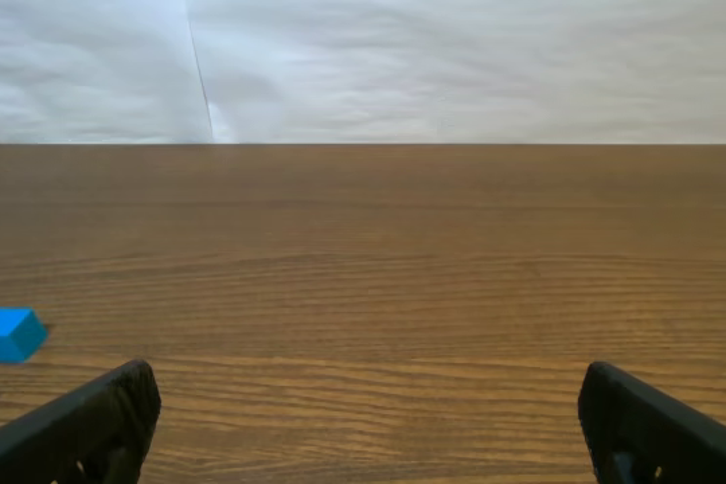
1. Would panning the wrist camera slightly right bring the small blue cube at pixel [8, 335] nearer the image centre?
no
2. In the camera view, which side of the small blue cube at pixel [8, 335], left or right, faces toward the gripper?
right
